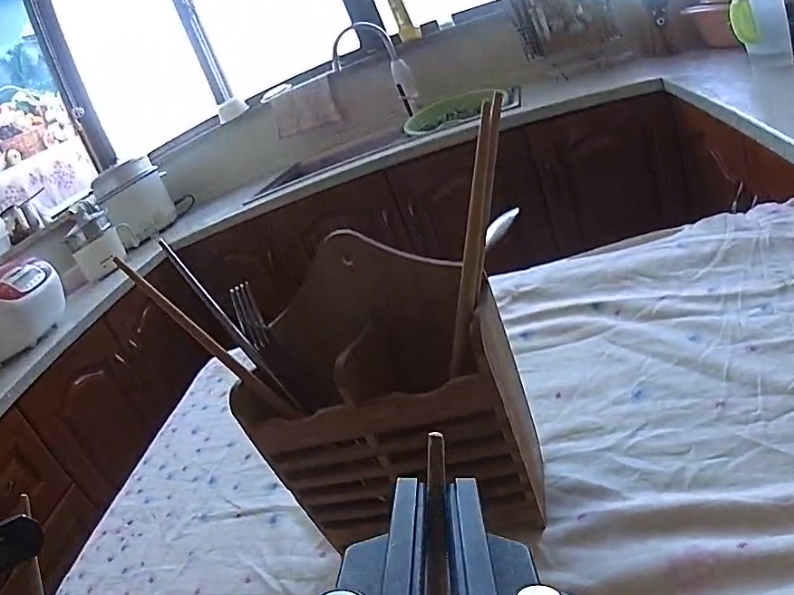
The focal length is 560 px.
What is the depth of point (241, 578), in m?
0.36
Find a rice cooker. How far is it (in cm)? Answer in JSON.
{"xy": [11, 306], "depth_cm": 103.7}
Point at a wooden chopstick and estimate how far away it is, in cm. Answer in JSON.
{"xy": [237, 368], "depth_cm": 30.0}
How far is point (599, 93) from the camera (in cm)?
112.6
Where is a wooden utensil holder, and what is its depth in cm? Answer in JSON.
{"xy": [343, 457], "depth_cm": 30.1}
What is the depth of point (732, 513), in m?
0.26
